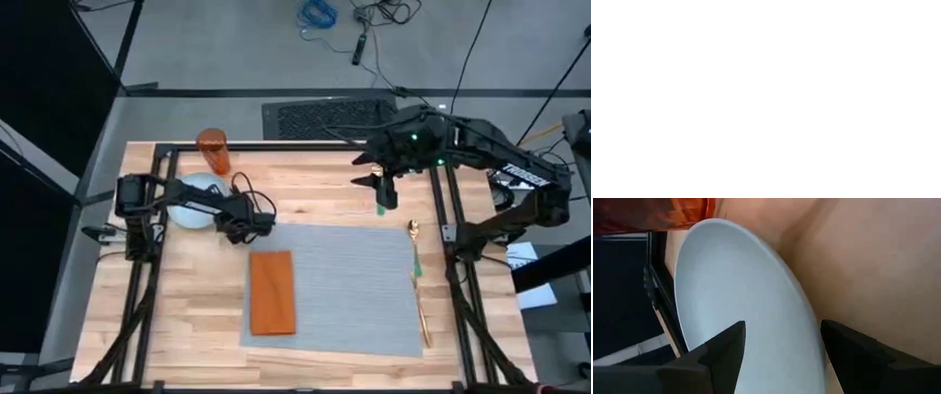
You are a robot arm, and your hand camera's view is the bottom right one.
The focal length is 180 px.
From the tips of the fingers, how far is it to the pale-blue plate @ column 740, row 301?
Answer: Roughly 70 millimetres.
